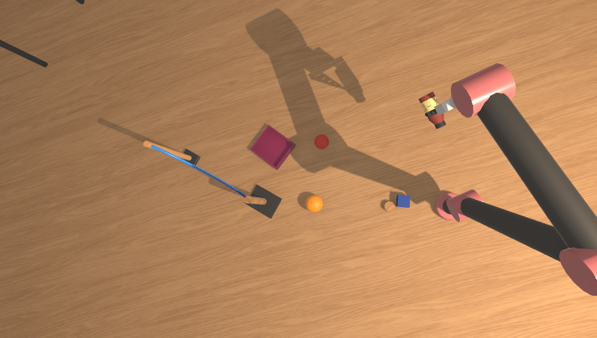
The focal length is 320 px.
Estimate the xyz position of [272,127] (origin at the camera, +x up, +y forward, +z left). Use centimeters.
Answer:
(17.8, 139.5, 11.4)

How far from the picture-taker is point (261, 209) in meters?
1.367

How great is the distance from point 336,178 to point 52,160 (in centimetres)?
139.6

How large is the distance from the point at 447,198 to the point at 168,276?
3.961ft

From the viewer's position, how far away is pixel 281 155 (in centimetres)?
139.6

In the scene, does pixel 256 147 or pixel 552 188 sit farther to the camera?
pixel 256 147

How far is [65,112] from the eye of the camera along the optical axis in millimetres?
1612

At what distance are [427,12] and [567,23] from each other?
53.4 cm

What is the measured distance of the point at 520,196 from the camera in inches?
48.19

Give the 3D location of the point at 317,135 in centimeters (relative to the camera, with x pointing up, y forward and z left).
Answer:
(13.9, 134.3, -8.1)

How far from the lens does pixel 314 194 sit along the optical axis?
4.314 feet

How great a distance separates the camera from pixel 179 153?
1353 mm

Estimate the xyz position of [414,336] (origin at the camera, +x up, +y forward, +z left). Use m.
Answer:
(-0.634, 1.221, -0.439)

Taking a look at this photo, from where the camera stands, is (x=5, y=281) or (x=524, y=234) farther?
(x=5, y=281)

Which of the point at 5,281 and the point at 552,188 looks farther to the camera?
the point at 5,281

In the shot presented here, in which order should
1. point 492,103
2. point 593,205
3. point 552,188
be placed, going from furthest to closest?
point 593,205 > point 492,103 > point 552,188

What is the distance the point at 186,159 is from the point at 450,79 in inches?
46.08

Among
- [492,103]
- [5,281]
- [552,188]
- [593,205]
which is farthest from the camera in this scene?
[5,281]

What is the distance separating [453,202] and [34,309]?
1870 millimetres

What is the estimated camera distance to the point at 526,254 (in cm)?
119.5

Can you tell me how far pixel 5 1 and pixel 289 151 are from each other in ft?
6.004

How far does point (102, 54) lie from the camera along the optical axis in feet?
5.318

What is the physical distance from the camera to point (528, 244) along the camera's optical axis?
27.84 inches
